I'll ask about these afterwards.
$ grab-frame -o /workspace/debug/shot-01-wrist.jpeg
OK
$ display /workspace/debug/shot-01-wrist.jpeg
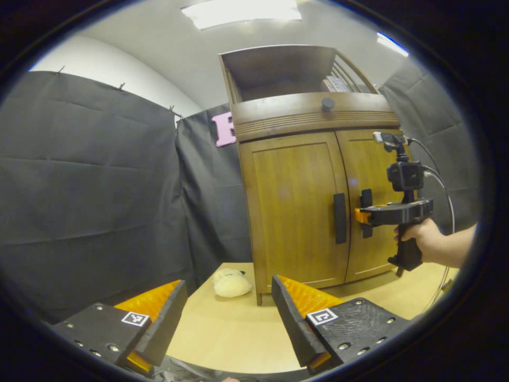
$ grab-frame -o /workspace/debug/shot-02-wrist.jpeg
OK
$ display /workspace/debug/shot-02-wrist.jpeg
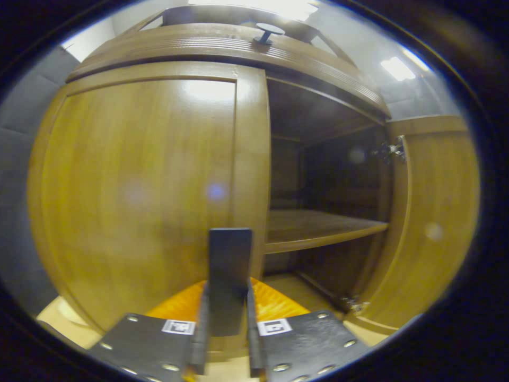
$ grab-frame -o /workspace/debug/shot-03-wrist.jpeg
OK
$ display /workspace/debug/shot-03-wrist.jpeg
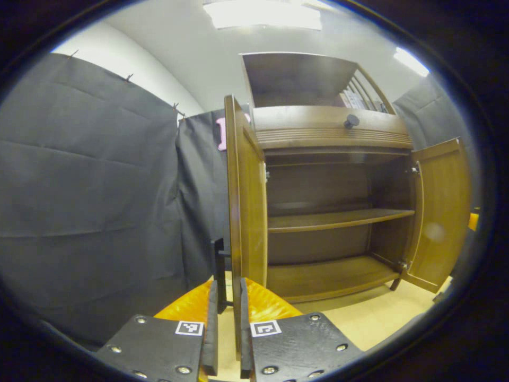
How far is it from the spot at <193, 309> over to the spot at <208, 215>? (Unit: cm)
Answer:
~50.8 centimeters
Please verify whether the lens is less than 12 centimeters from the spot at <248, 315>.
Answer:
Yep
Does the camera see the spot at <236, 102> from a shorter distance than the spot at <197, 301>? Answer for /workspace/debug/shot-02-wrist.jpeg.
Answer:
Nope
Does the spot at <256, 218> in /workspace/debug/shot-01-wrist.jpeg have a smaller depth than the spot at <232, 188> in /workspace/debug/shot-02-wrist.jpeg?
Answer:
Nope
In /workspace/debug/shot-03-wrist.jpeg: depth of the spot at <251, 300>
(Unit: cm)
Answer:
~8.7 centimeters
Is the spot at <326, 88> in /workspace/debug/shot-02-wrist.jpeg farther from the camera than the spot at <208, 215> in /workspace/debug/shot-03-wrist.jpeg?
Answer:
Nope
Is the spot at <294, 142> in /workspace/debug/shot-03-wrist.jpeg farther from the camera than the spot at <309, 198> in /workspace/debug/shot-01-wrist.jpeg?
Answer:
Nope
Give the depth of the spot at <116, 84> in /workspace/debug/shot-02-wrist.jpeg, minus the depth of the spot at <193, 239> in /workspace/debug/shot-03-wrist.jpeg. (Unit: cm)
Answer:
-47.7 centimeters
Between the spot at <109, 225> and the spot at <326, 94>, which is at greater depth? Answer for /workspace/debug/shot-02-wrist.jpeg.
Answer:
The spot at <326, 94>
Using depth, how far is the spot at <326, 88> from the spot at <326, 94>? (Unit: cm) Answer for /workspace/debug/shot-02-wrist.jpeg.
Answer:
~0.9 centimeters
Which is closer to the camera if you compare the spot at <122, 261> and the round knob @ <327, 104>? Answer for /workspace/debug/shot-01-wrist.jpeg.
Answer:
The round knob @ <327, 104>
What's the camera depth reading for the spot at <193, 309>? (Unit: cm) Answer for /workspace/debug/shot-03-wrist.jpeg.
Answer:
~7.1 centimeters
